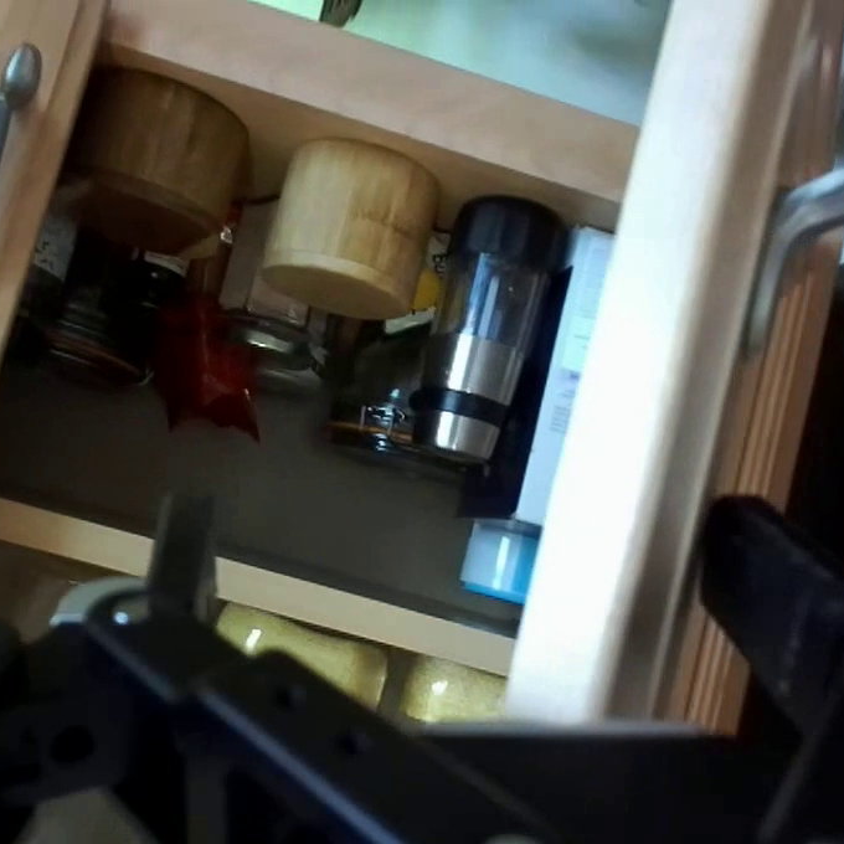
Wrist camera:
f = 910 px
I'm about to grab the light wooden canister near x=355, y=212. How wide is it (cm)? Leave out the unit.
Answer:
8.2
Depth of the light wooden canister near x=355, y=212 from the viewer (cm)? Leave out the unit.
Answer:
47.3
